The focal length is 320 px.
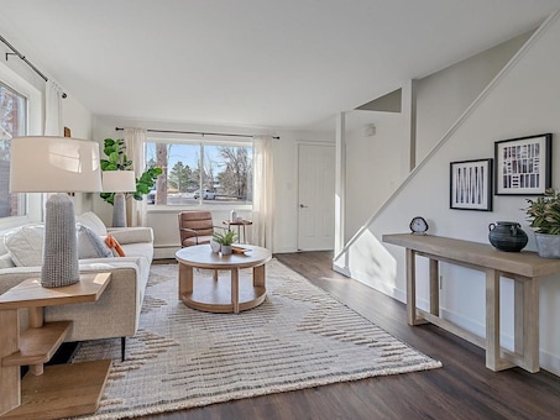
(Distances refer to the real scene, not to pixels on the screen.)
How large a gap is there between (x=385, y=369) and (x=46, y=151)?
2.27 meters

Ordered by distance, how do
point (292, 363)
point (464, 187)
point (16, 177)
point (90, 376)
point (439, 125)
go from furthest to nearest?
point (439, 125), point (464, 187), point (292, 363), point (90, 376), point (16, 177)

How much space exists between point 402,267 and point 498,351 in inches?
50.7

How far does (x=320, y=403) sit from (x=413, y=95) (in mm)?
2892

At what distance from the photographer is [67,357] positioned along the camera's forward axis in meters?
2.10

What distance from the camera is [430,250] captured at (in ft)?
8.42

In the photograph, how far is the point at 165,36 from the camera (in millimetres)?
2220

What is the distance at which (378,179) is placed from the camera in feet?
17.7

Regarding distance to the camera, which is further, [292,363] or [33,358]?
[292,363]

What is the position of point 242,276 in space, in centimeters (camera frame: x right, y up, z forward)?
(-48, -82, 409)

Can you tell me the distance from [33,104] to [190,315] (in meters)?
2.37

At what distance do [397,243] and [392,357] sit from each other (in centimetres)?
97

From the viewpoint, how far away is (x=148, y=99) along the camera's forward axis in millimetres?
3785

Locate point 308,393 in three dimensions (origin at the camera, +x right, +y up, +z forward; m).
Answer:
(0.15, -1.01, 1.88)

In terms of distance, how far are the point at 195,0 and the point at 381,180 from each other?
416 centimetres

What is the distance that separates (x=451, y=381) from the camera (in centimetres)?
206

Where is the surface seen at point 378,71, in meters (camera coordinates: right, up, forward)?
(0.90, 1.30, 3.04)

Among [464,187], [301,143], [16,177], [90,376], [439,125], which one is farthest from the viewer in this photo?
[301,143]

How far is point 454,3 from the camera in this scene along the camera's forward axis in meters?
1.96

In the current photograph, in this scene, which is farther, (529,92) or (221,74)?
(221,74)

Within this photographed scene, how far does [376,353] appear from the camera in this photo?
2325mm

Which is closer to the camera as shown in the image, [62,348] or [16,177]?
[16,177]

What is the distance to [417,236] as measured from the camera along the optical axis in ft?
9.77
